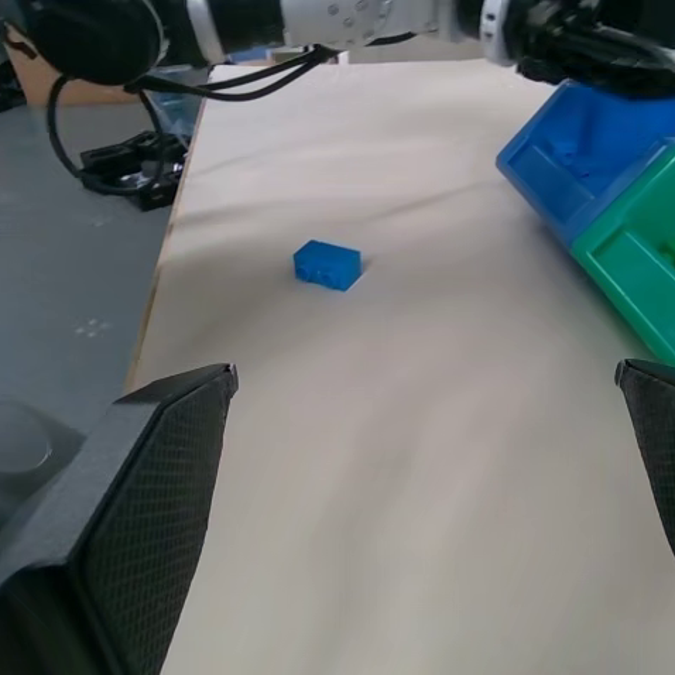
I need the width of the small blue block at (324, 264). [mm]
23 millimetres.
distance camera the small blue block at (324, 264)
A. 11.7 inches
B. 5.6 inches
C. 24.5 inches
A
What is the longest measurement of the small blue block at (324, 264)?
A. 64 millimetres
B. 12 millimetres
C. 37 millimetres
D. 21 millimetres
C
